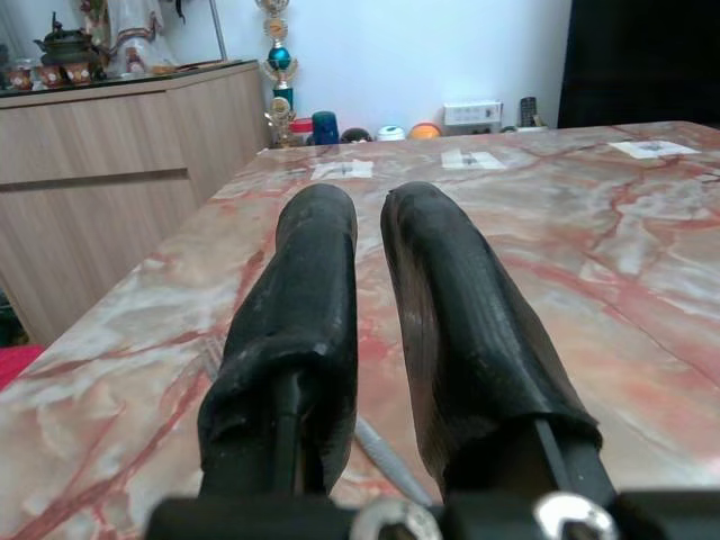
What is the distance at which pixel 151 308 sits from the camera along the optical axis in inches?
16.24

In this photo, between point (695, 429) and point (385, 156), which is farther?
point (385, 156)

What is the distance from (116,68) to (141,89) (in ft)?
1.303

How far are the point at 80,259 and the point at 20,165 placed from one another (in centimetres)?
22.6

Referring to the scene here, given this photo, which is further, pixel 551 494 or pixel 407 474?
pixel 407 474

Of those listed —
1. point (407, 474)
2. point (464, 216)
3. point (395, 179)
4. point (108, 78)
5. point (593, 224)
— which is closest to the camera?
point (464, 216)

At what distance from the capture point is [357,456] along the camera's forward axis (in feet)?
0.829

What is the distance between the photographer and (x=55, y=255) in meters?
1.041

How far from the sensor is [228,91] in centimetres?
111.2

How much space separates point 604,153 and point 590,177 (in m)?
0.151

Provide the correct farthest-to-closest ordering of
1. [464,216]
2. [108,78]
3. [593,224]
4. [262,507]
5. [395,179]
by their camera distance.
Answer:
[108,78] > [395,179] > [593,224] > [464,216] > [262,507]

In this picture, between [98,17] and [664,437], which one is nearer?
[664,437]

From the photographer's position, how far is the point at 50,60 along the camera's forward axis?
38.14 inches

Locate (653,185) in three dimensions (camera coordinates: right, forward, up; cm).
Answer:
(38.6, 59.2, 10.5)

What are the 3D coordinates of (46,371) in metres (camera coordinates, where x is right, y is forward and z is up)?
(-0.234, 0.340, -0.080)

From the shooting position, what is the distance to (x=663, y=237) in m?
0.453

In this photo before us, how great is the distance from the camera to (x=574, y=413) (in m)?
0.068

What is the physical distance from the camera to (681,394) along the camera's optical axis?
0.269 m

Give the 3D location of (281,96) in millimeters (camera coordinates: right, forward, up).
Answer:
(-231, 1365, 507)

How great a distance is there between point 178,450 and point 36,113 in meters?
0.905

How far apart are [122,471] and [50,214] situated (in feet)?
3.090

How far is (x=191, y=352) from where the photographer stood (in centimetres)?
34.8

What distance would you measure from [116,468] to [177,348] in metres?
0.111
